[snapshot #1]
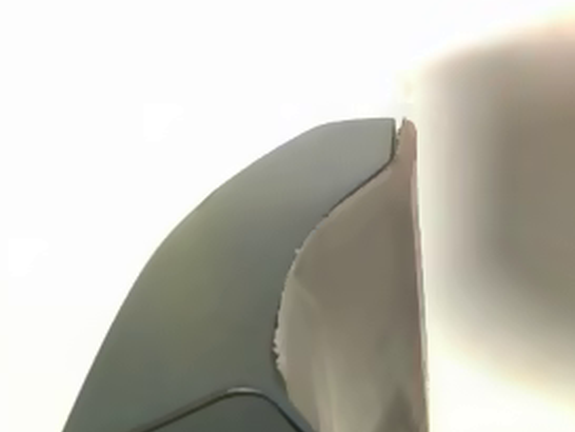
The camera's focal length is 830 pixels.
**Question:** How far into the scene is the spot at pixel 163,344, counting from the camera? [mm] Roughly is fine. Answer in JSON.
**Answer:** {"value_mm": 83}

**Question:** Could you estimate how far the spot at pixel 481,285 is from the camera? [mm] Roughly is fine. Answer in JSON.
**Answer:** {"value_mm": 207}

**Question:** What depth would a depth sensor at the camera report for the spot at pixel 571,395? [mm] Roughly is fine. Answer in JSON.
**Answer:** {"value_mm": 217}

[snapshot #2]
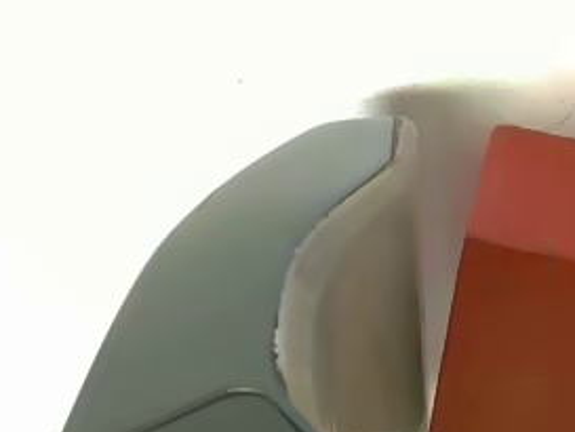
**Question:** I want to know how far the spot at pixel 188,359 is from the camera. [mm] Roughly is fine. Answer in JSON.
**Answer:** {"value_mm": 81}

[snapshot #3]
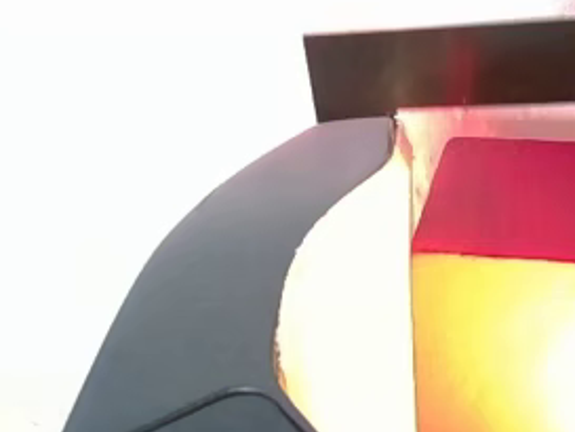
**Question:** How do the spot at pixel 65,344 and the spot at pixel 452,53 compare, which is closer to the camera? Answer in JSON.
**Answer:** {"value": "spot at pixel 452,53"}

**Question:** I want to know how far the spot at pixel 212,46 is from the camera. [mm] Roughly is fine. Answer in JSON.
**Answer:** {"value_mm": 180}

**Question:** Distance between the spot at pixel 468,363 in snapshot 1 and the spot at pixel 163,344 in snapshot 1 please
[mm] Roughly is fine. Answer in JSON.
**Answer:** {"value_mm": 154}

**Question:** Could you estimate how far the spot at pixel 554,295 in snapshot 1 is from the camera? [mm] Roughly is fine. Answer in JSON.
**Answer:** {"value_mm": 202}

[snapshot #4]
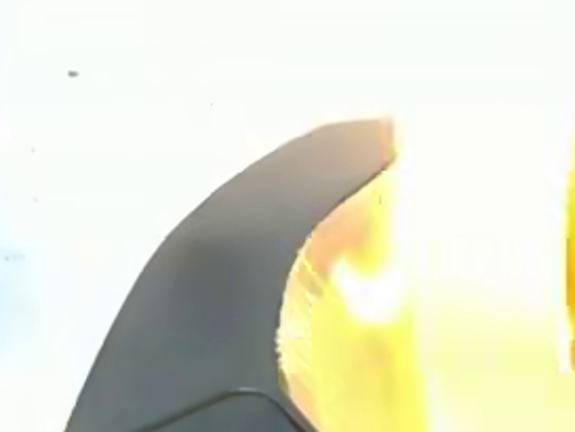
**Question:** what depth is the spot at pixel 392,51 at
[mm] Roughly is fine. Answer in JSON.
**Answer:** {"value_mm": 160}

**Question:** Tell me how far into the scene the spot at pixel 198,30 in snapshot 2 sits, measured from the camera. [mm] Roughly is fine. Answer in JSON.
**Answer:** {"value_mm": 152}

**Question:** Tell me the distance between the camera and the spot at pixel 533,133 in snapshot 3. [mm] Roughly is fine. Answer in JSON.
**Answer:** {"value_mm": 170}

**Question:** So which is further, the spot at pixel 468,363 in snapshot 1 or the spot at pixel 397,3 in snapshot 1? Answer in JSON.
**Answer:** {"value": "spot at pixel 468,363 in snapshot 1"}

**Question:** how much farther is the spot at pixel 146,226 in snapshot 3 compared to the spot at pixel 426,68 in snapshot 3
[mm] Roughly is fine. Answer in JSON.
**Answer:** {"value_mm": 41}

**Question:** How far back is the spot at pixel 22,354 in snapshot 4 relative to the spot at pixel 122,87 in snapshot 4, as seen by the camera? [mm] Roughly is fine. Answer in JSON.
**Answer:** {"value_mm": 79}

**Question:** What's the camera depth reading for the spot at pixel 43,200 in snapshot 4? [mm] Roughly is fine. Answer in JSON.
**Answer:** {"value_mm": 222}

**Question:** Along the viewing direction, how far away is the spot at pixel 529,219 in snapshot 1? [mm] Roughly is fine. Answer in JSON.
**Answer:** {"value_mm": 193}

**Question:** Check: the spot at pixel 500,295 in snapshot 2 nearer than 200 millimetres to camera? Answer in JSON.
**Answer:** {"value": true}

